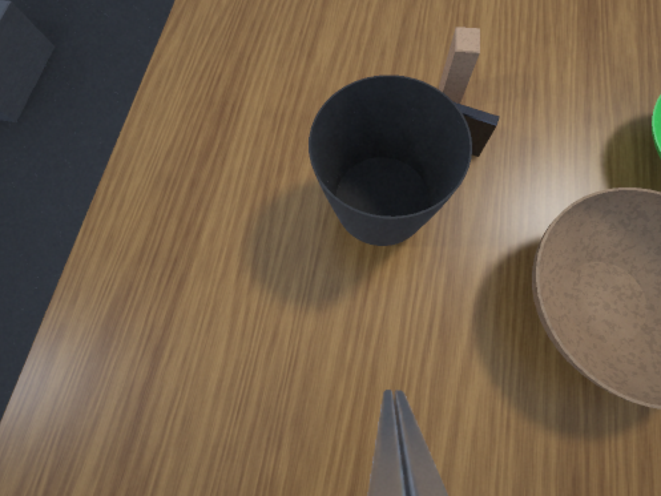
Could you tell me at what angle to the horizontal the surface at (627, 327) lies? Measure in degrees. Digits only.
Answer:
0
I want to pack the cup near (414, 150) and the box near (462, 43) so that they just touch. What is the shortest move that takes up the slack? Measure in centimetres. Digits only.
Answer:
5.4
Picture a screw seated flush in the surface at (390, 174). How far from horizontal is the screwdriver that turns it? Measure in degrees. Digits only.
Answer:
90
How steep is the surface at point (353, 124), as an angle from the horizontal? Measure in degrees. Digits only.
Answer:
83
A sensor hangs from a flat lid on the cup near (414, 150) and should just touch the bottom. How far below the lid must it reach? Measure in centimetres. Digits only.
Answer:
8.2
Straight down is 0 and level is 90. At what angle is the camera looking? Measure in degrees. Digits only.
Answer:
17
